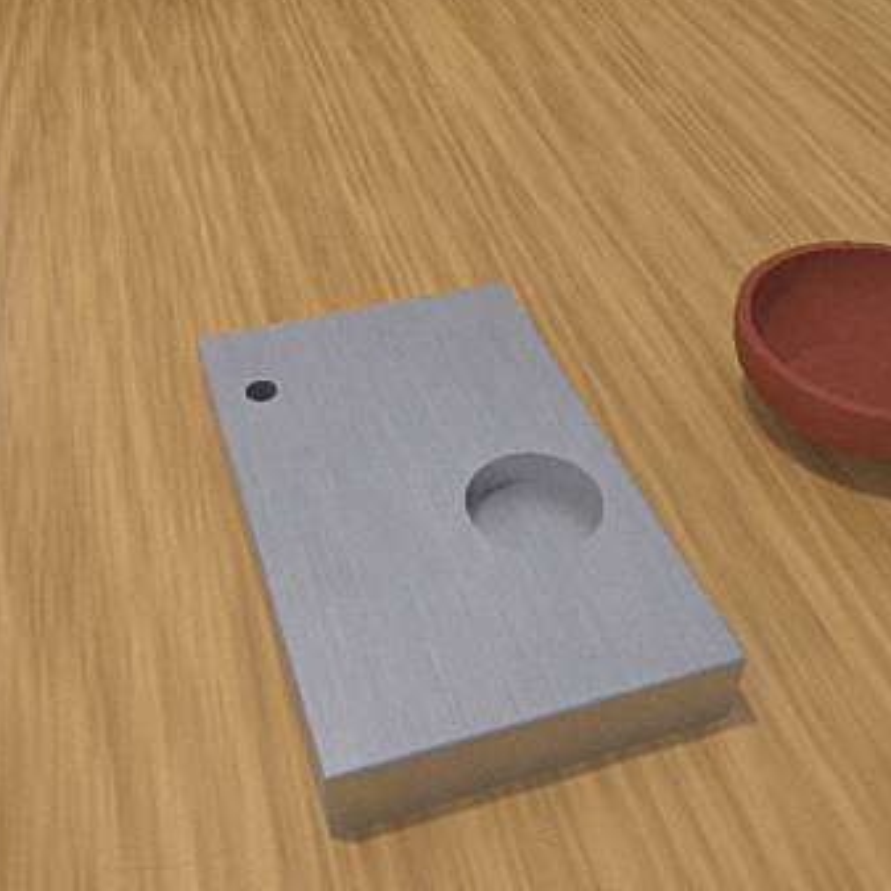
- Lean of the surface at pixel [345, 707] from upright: 90°
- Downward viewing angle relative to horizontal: 44°
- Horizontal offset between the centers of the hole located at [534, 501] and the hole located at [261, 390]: 83 mm
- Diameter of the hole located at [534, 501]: 35 mm
